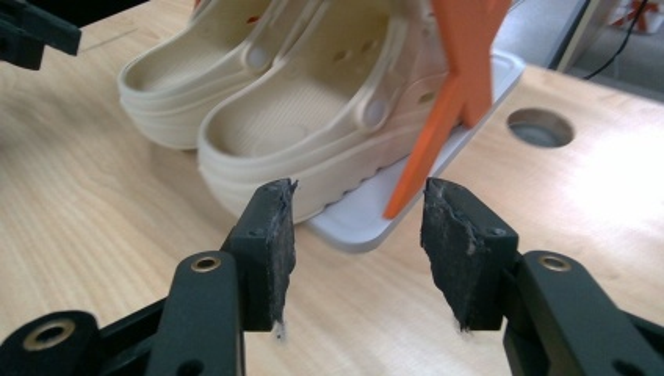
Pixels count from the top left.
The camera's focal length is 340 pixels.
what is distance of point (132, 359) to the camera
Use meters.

approximately 0.059 m

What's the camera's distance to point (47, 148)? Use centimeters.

approximately 30.3 cm

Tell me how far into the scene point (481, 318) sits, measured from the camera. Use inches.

approximately 3.1 in

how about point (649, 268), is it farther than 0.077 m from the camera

yes

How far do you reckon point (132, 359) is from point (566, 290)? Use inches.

approximately 3.1 in

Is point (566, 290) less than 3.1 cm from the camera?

no

